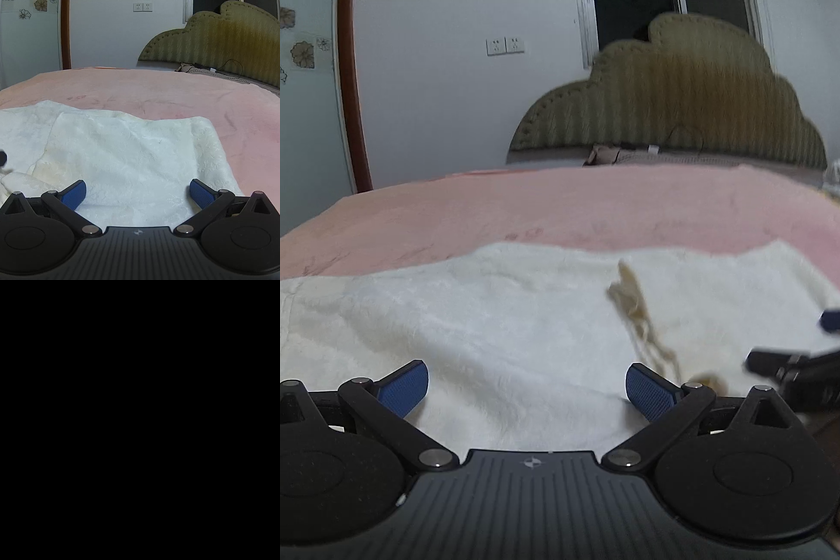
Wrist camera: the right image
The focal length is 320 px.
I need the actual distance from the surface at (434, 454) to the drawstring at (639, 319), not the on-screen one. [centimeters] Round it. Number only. 16
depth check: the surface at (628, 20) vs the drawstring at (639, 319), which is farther surface at (628, 20)
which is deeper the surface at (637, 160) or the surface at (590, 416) surface at (637, 160)
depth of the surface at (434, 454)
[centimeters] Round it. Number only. 6
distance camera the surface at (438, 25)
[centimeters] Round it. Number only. 105
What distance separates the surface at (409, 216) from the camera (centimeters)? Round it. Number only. 47
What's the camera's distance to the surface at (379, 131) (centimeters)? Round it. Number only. 122
